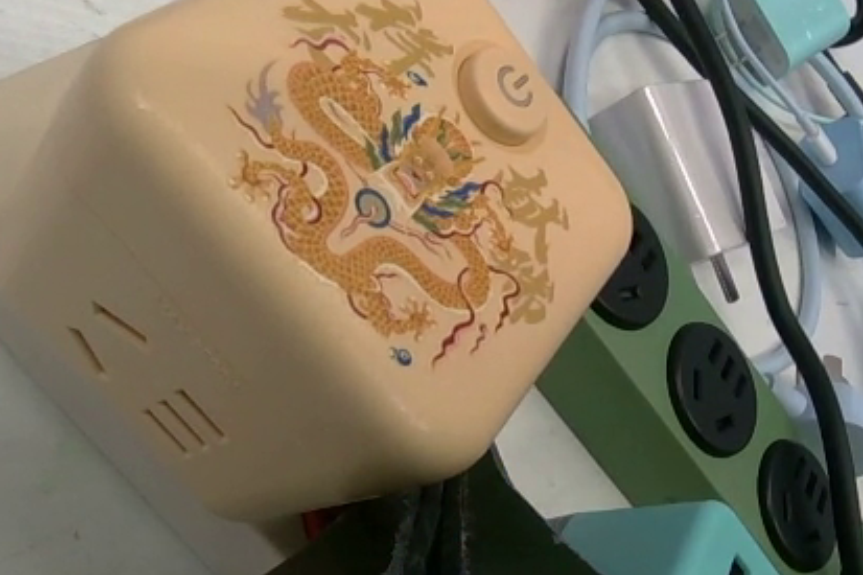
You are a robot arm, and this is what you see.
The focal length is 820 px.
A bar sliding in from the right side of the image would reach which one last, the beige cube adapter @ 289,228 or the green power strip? the beige cube adapter
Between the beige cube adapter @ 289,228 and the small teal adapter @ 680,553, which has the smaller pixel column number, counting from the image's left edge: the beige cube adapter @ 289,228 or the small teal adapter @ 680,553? the beige cube adapter
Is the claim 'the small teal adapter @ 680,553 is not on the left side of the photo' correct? yes
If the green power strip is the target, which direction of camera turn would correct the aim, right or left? right
